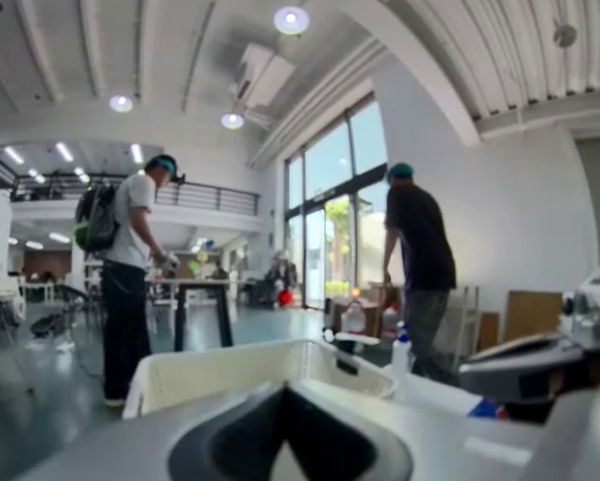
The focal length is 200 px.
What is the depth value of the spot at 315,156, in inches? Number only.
196.3
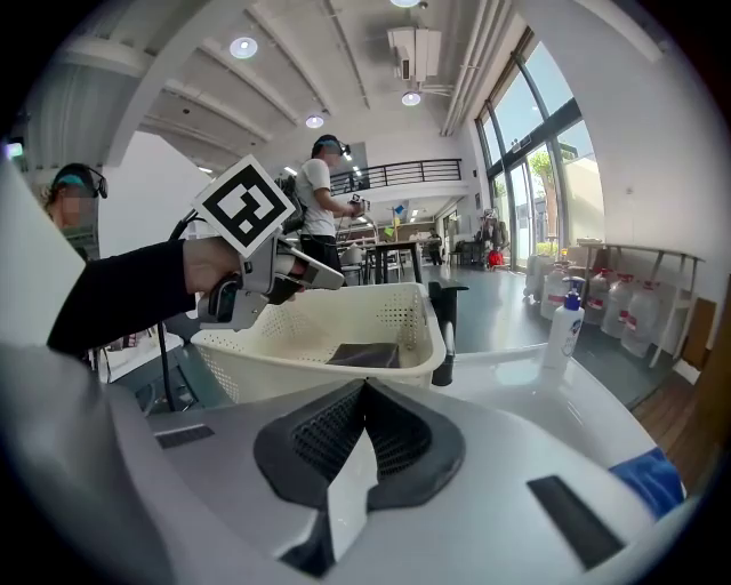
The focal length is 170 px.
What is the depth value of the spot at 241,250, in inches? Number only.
5.0
